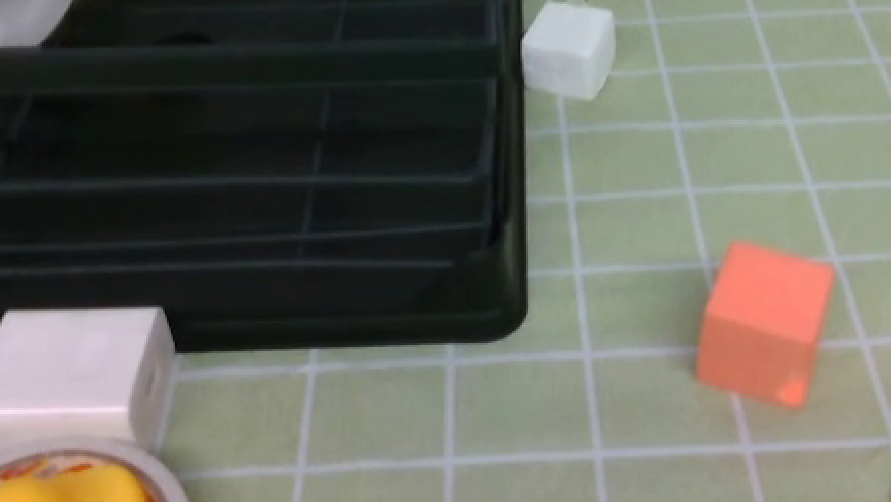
Of the orange cube at (761, 330) and the white cube at (568, 41), how many sit further right in the photo than the white cube at (568, 41): none or one? One
Sweeping across the picture rightward, which of the white cube at (568, 41) or the orange cube at (761, 330) gets touched last? The orange cube
Which of the image's two halves, right or left, should you print if you want the part of the rack at (261, 135) in the print? Left
